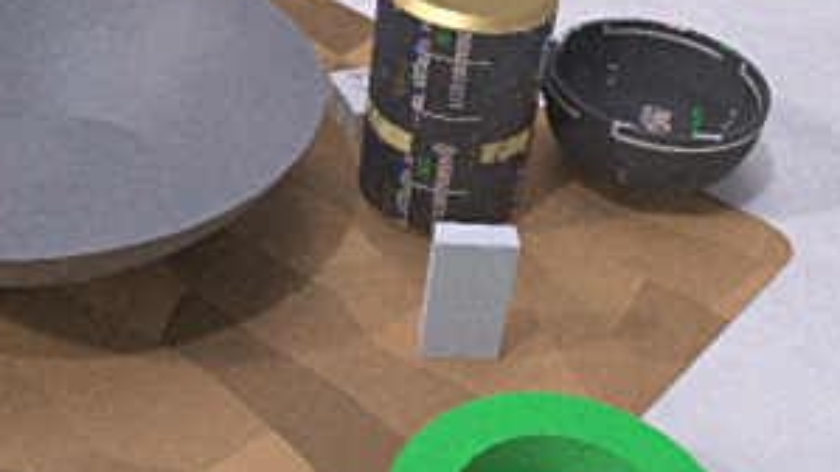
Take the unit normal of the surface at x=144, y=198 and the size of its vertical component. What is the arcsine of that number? 90 degrees
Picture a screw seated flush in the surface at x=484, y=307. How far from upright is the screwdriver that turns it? 90 degrees
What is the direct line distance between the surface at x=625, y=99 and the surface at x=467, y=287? 0.202 m
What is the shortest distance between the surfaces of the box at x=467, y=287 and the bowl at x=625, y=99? 0.098 m
